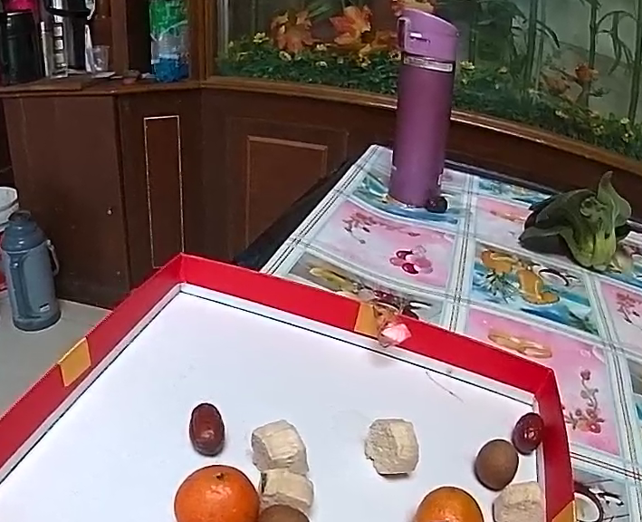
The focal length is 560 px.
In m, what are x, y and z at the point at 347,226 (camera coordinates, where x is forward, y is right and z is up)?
(0.539, 0.026, 0.034)

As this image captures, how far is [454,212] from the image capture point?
25.25 inches

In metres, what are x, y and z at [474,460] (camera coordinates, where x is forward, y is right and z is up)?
(0.272, 0.085, -0.098)

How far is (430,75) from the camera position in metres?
0.582

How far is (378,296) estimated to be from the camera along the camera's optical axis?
439 mm

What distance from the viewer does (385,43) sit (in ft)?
4.580

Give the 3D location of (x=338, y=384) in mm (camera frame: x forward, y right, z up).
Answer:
(317, 11, -70)

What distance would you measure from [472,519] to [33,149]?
164.1 centimetres

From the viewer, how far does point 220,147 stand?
155.4 centimetres

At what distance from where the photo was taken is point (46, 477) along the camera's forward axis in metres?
0.215

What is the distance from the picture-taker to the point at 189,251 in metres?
1.695

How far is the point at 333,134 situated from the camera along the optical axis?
57.47 inches

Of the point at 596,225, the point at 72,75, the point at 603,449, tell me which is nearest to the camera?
the point at 603,449

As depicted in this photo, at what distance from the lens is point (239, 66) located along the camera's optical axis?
1.502 meters

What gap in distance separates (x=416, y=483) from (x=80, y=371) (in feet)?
0.594

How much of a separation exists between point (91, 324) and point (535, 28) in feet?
5.131

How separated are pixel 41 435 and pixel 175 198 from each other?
4.679 ft

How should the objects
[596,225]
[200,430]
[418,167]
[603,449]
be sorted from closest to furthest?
1. [200,430]
2. [603,449]
3. [596,225]
4. [418,167]

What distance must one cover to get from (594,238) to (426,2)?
99.3 cm

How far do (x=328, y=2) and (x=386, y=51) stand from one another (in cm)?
19.7

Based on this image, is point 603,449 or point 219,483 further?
point 603,449

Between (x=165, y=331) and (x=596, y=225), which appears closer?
(x=165, y=331)
